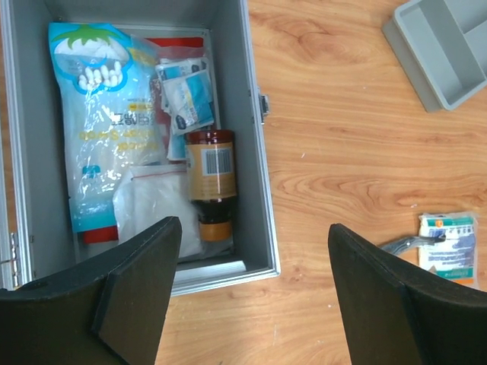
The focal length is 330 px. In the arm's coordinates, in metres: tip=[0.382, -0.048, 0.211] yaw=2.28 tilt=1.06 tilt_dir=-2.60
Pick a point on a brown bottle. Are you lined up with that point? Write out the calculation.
Brown bottle: at (210, 179)
Going straight down, the gripper lands at: (203, 231)
Error right in the image ≈ 0.000 m
Error up in the image ≈ 0.045 m
Image right, in the arm's axes = (cos(yaw), sin(yaw)) = (cos(2.28), sin(2.28)) = (-0.651, 0.759)
Image up, in the arm's axes = (-sin(yaw), cos(yaw)) = (-0.759, -0.651)
Move = error right · image right + error up · image up = 0.000 · (-0.651, 0.759) + 0.045 · (-0.759, -0.651) = (-0.034, -0.029) m
Goal = tip + move = (0.382, -0.048) + (-0.034, -0.029) = (0.348, -0.077) m
Length of the move = √((-0.034)² + (-0.029)²) = 0.045 m
Lined up (within 0.02 m)? 0.045 ≥ 0.02, so no
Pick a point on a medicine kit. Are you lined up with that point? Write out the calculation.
Medicine kit: at (262, 190)
Going straight down, the gripper lands at: (203, 231)
Error right in the image ≈ 0.030 m
Error up in the image ≈ 0.029 m
Image right, in the arm's axes = (cos(yaw), sin(yaw)) = (cos(2.28), sin(2.28)) = (-0.651, 0.759)
Image up, in the arm's axes = (-sin(yaw), cos(yaw)) = (-0.759, -0.651)
Move = error right · image right + error up · image up = 0.030 · (-0.651, 0.759) + 0.029 · (-0.759, -0.651) = (-0.042, 0.004) m
Goal = tip + move = (0.382, -0.048) + (-0.042, 0.004) = (0.340, -0.044) m
Length of the move = √((-0.042)² + 0.004²) = 0.042 m
Lined up (within 0.02 m)? 0.042 ≥ 0.02, so no
